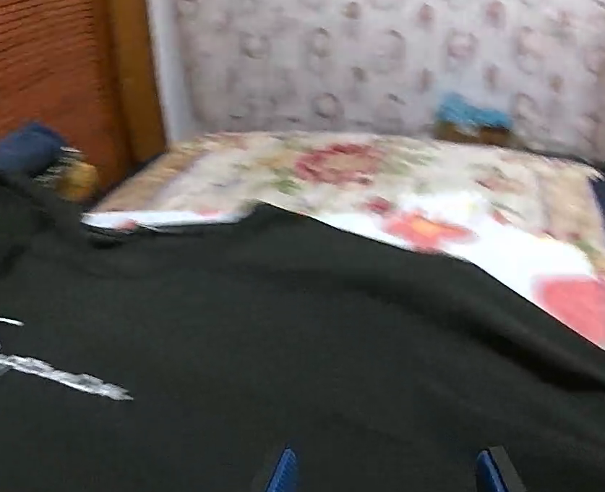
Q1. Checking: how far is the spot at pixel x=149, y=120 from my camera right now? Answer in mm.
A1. 2170 mm

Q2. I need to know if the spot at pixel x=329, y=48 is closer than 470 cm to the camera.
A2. Yes

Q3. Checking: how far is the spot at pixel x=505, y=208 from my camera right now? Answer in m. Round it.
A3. 0.91 m

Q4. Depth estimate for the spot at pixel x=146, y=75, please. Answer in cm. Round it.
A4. 207 cm

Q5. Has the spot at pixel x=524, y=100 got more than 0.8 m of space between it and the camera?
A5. Yes

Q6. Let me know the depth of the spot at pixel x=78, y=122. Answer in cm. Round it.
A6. 123 cm

